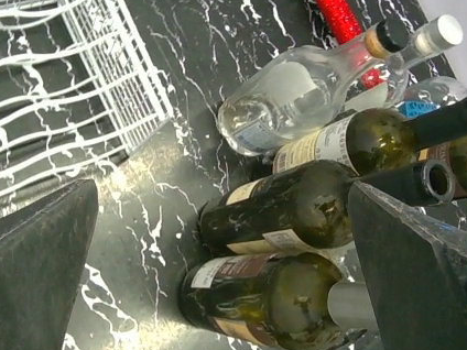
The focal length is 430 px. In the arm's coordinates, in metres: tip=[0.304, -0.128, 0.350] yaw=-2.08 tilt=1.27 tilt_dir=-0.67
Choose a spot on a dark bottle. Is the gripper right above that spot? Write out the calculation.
Dark bottle: at (376, 140)
Spot straight below the gripper: (72, 260)
Error right in the image ≈ 0.212 m
Error up in the image ≈ 0.096 m
Image right, in the arm's axes = (cos(yaw), sin(yaw)) = (cos(-2.08), sin(-2.08)) = (-0.487, -0.873)
Image up, in the arm's axes = (-sin(yaw), cos(yaw)) = (0.873, -0.487)
Move = error right × image right + error up × image up = 0.212 × (-0.487, -0.873) + 0.096 × (0.873, -0.487) = (-0.019, -0.232) m
Goal = tip + move = (0.304, -0.128) + (-0.019, -0.232) = (0.285, -0.360) m
Length of the move = √((-0.019)² + (-0.232)²) = 0.233 m
Lined up (within 0.02 m)? 0.233 ≥ 0.02, so no
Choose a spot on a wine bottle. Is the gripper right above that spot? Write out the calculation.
Wine bottle: at (291, 303)
Spot straight below the gripper: (72, 260)
Error right in the image ≈ 0.124 m
Error up in the image ≈ -0.038 m
Image right, in the arm's axes = (cos(yaw), sin(yaw)) = (cos(-2.08), sin(-2.08)) = (-0.487, -0.873)
Image up, in the arm's axes = (-sin(yaw), cos(yaw)) = (0.873, -0.487)
Move = error right × image right + error up × image up = 0.124 × (-0.487, -0.873) + (-0.038) × (0.873, -0.487) = (-0.094, -0.090) m
Goal = tip + move = (0.304, -0.128) + (-0.094, -0.090) = (0.210, -0.218) m
Length of the move = √((-0.094)² + (-0.090)²) = 0.130 m
Lined up (within 0.02 m)? 0.130 ≥ 0.02, so no
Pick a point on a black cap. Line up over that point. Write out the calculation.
Black cap: at (393, 35)
Spot straight below the gripper: (72, 260)
Error right in the image ≈ 0.187 m
Error up in the image ≈ 0.163 m
Image right, in the arm's axes = (cos(yaw), sin(yaw)) = (cos(-2.08), sin(-2.08)) = (-0.487, -0.873)
Image up, in the arm's axes = (-sin(yaw), cos(yaw)) = (0.873, -0.487)
Move = error right × image right + error up × image up = 0.187 × (-0.487, -0.873) + 0.163 × (0.873, -0.487) = (0.051, -0.243) m
Goal = tip + move = (0.304, -0.128) + (0.051, -0.243) = (0.355, -0.371) m
Length of the move = √(0.051² + (-0.243)²) = 0.248 m
Lined up before the move (within 0.02 m)? 0.248 ≥ 0.02, so no
